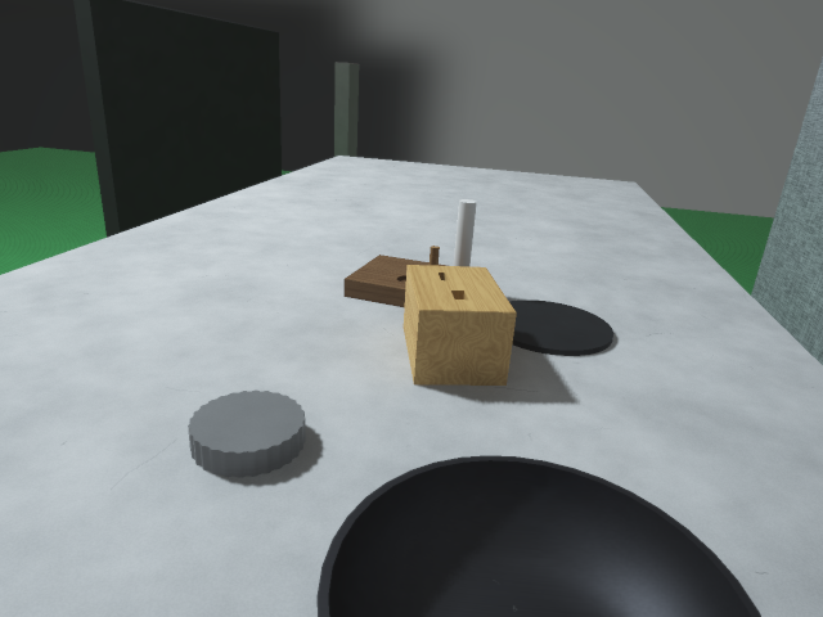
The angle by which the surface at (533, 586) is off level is 0 degrees.
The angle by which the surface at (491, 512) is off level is 49 degrees.
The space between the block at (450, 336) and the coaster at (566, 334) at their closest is 0.7 cm.
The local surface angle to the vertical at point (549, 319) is 90 degrees.
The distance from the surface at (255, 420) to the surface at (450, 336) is 11.4 cm.
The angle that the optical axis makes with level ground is 22 degrees.
